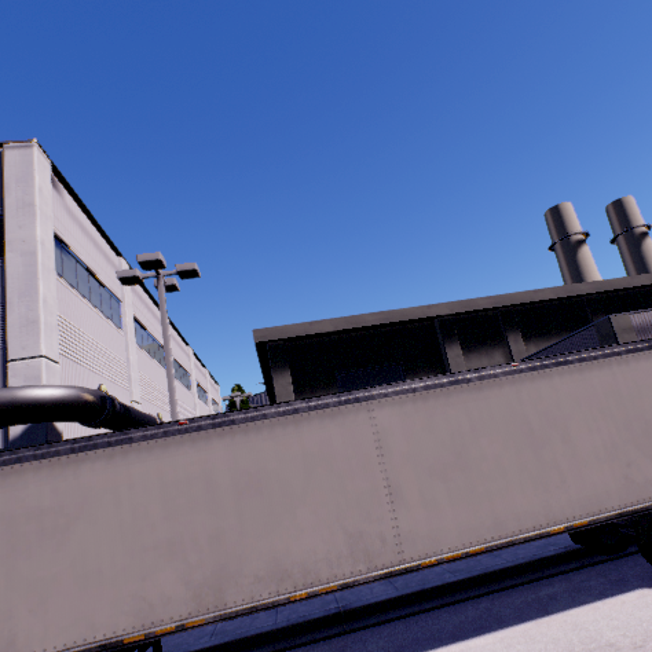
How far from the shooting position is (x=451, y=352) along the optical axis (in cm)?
2518

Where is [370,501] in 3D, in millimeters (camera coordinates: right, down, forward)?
(694, 2702, 6502)

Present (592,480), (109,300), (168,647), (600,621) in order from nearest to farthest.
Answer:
(600,621) → (592,480) → (168,647) → (109,300)

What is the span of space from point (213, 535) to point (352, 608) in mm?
3691

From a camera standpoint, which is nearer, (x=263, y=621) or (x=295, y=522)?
(x=295, y=522)

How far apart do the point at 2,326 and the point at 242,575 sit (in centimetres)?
1200

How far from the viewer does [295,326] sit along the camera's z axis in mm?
24400

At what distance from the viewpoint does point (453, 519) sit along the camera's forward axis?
21.3 feet

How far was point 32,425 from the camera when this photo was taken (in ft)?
41.8

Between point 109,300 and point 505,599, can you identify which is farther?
point 109,300

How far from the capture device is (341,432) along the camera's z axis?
6.82 metres

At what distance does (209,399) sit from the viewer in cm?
4481

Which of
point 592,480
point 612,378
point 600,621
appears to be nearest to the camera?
point 600,621

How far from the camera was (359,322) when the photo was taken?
2479 cm

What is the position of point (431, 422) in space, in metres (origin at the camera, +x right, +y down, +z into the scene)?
(1.73, 1.61, 6.98)

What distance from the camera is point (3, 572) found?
587 centimetres

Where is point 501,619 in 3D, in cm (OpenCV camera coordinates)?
(288, 484, 671)

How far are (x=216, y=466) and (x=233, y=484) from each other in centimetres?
36

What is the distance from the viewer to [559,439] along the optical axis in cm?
705

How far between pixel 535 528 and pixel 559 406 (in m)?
2.07

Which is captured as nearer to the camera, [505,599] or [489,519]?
[489,519]

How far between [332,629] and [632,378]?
713 centimetres

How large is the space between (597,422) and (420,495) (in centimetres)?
341
